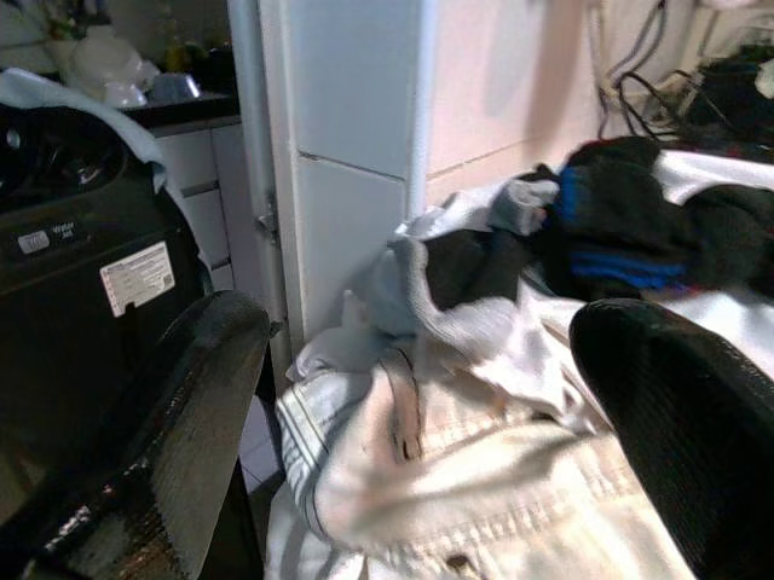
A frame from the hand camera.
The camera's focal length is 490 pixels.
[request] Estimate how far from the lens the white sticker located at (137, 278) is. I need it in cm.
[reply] Approximately 44.1 centimetres.
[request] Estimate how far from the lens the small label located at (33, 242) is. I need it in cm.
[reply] Approximately 36.8 centimetres.
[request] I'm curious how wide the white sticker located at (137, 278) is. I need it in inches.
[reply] 2.4 inches
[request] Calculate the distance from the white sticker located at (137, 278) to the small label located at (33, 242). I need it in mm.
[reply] Best guess: 88 millimetres.
